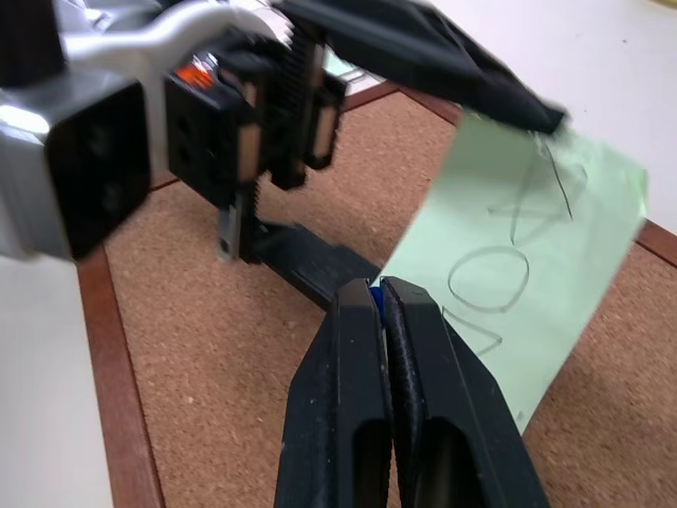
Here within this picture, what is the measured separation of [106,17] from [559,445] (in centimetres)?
22.6

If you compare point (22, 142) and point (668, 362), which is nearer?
point (22, 142)

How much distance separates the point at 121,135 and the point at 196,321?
5.09 inches

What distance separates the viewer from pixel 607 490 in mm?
148

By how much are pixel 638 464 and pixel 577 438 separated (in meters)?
0.021

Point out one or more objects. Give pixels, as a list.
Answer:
- blue pushpin (377, 297)

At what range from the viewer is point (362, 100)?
1.127 feet

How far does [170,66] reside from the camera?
126 millimetres

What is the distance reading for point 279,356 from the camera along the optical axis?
0.648 ft

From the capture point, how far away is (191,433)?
0.178 meters

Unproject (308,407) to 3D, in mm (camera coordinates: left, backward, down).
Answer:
(4, -62, 23)

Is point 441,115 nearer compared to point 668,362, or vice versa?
point 668,362

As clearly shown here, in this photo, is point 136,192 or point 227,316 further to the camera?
point 227,316

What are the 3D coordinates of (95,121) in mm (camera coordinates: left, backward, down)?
(55, -96, -31)

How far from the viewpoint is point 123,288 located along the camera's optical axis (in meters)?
0.238

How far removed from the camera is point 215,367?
0.197 metres

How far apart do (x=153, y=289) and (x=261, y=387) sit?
0.092 meters

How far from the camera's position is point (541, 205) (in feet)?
0.386
